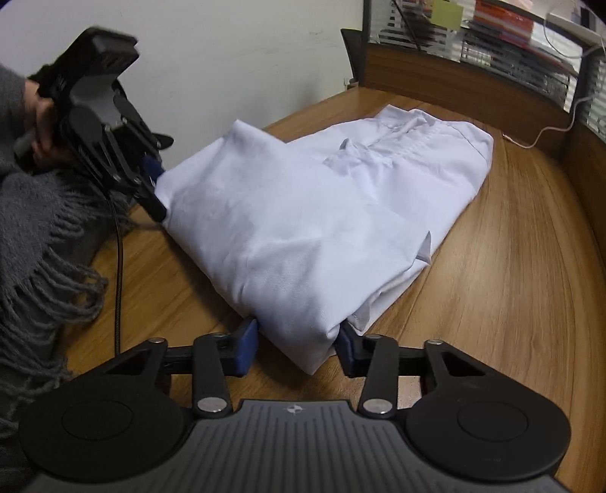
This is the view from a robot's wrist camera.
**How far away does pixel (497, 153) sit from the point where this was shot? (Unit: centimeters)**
About 42.1 cm

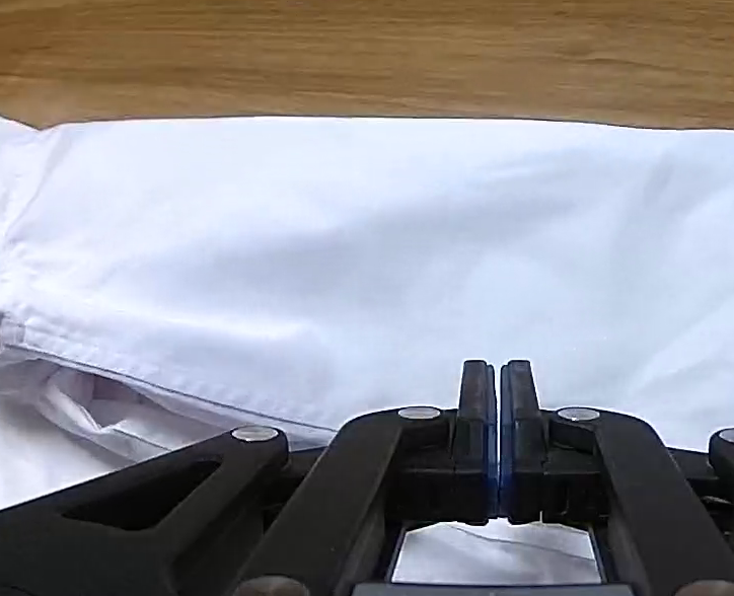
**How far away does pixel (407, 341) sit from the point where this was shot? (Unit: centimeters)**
About 22.2 cm

